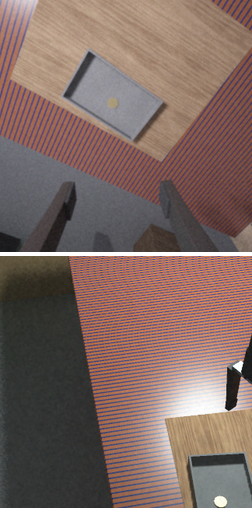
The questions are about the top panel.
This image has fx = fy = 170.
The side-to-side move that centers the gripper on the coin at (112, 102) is 9 millimeters left.
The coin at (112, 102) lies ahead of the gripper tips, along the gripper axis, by 283 millimeters.
